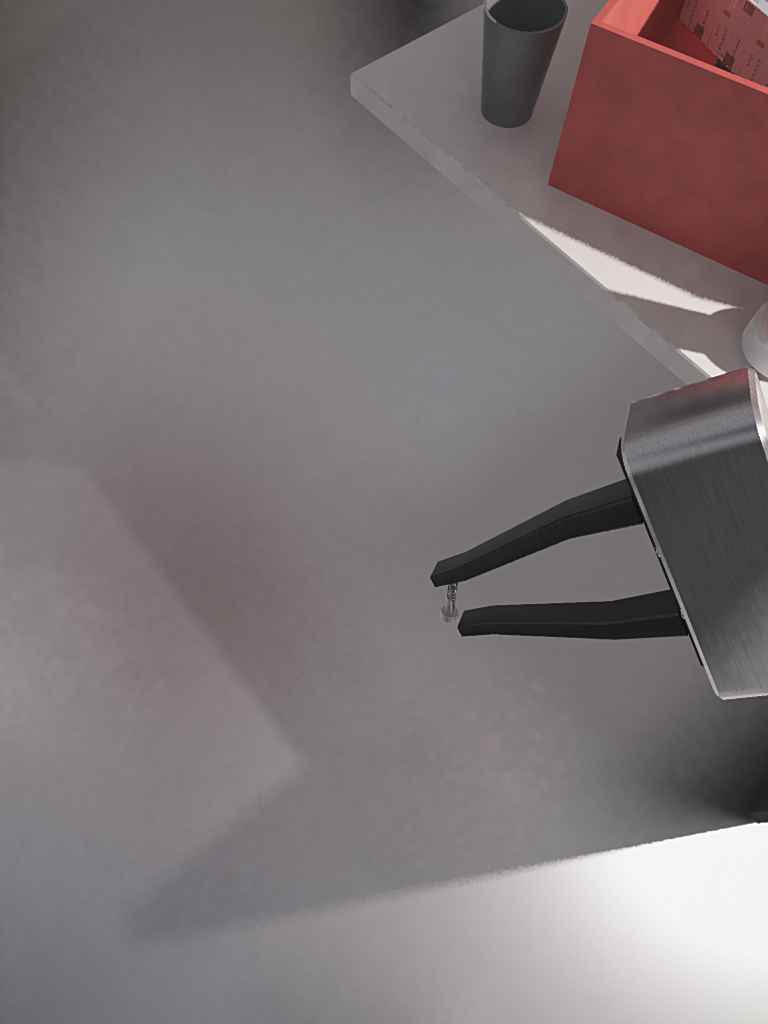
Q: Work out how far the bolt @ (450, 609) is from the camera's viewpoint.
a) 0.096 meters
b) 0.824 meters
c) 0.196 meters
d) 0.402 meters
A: d
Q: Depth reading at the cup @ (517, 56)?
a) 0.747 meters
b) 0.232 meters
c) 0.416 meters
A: a
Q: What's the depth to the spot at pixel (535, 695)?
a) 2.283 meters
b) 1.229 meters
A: b
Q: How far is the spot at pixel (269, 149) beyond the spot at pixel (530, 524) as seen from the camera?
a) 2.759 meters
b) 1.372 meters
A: b
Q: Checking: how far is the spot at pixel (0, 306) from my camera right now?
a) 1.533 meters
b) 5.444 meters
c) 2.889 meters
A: a
